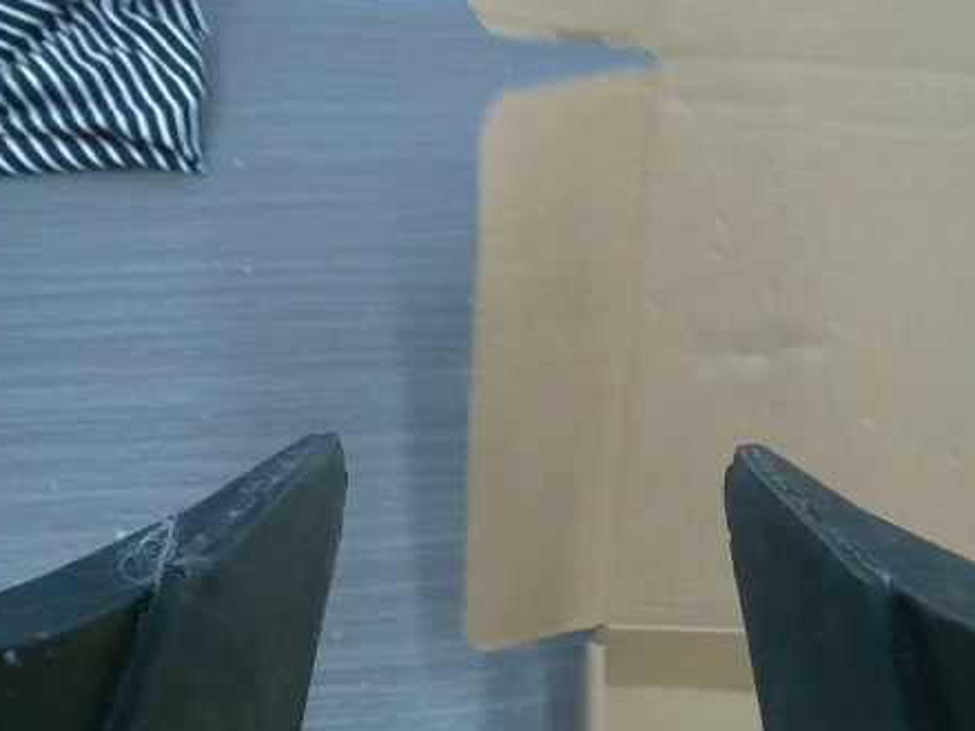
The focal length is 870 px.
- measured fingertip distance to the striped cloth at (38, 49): 0.434 m.
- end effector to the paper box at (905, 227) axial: 0.084 m.
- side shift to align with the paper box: Right: 0.095 m.
